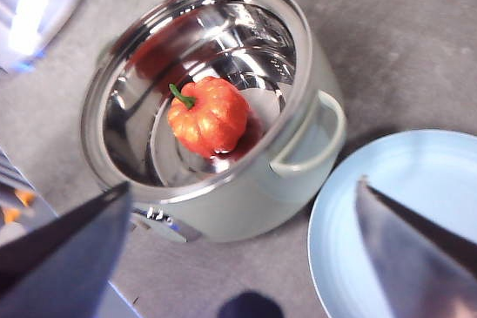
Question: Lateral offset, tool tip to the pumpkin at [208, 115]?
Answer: It's 3.3 cm left.

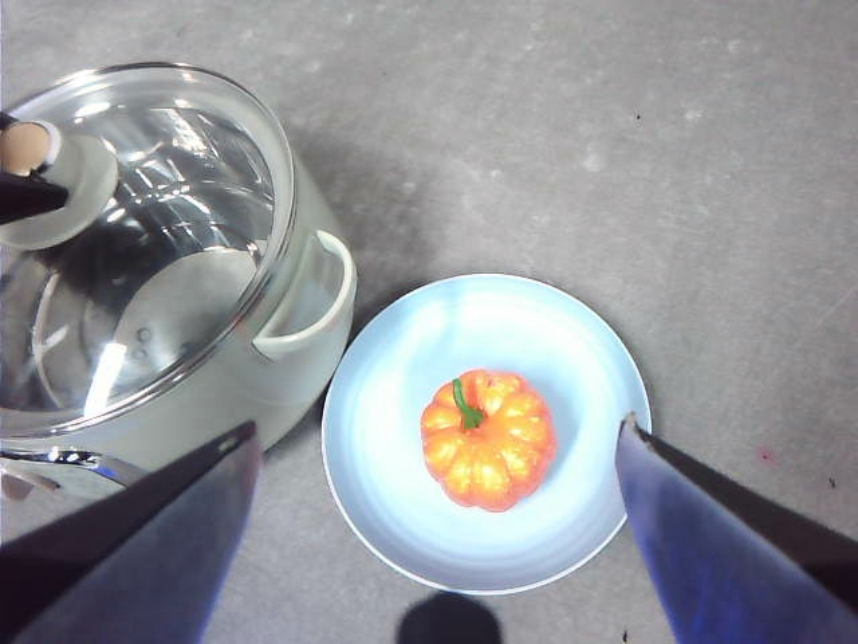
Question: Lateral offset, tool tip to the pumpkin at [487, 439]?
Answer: It's 2.6 cm right.

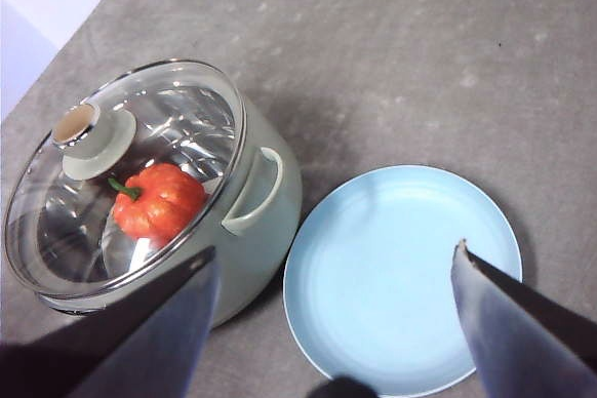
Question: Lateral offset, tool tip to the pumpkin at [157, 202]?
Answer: It's 15.6 cm left.

